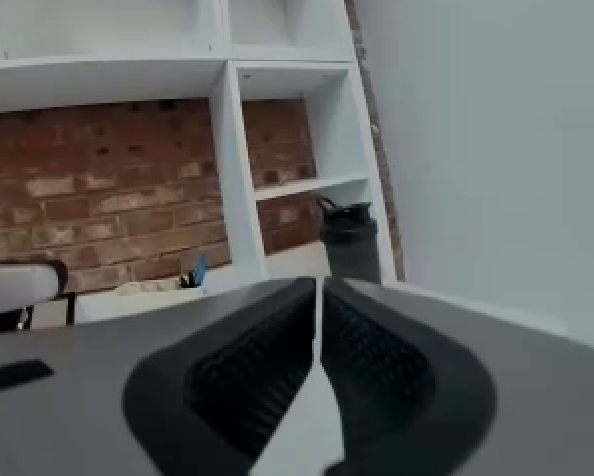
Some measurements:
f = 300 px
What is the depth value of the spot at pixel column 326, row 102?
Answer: 66.6 cm
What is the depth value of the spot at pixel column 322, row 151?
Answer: 74.7 cm
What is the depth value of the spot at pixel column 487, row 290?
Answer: 80.2 cm
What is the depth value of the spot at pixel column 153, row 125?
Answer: 68.5 cm
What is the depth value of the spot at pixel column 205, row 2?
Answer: 47.1 cm
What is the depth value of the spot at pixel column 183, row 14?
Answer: 60.0 cm
